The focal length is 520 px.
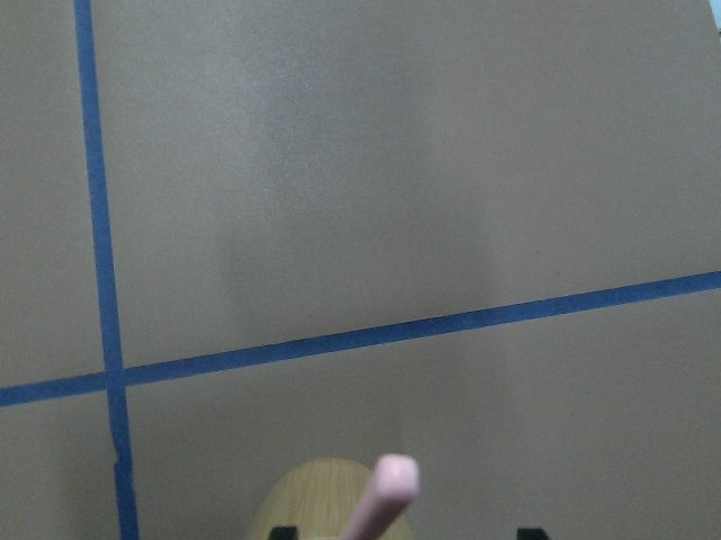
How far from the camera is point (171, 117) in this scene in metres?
0.312

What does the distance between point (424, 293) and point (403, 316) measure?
1.8cm

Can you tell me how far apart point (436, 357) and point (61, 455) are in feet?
0.704

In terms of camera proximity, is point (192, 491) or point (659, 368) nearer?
point (192, 491)

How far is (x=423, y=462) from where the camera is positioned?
29.3cm

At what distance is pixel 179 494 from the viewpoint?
11.21 inches

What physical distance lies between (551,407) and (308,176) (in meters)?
0.196

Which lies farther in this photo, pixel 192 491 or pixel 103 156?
pixel 103 156

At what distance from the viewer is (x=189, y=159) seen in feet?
1.015

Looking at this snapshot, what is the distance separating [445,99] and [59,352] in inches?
10.62

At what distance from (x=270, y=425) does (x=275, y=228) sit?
11.2 centimetres

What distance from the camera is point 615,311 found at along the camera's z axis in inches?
12.18

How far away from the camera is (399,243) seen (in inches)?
12.15

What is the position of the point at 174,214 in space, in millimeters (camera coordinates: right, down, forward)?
(-110, -32, 305)

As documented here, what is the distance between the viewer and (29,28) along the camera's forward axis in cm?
31.5

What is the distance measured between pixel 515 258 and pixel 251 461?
19.1 cm

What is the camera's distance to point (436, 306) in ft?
1.000

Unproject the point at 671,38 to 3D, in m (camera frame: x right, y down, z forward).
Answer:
(0.200, -0.148, 0.334)

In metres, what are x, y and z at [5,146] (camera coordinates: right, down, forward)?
(-0.210, -0.072, 0.305)

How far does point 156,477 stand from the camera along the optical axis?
28.5cm
